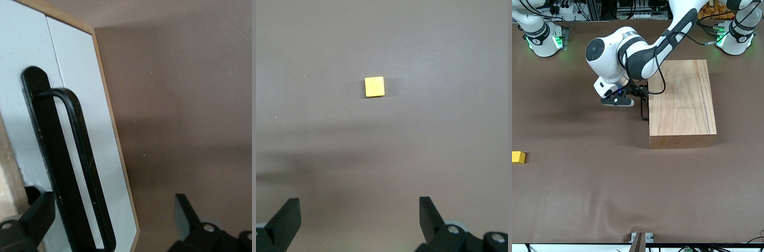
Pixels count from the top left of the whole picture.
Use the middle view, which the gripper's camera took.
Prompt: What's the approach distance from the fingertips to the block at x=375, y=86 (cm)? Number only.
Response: 40.3

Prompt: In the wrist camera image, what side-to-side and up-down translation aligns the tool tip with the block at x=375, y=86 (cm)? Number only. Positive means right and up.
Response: +1.9, +12.2

